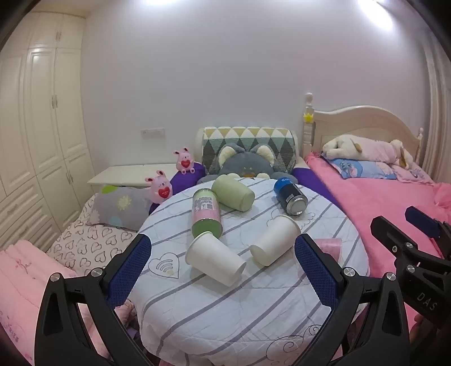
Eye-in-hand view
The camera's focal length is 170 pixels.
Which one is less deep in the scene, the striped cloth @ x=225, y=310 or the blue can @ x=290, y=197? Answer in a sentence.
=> The striped cloth is in front.
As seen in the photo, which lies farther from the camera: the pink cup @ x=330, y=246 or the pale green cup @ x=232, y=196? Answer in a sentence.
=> The pale green cup is deeper.
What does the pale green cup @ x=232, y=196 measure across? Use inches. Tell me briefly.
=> Just about 2.8 in.
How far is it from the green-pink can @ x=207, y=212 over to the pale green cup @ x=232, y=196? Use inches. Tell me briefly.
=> Roughly 4.4 in.
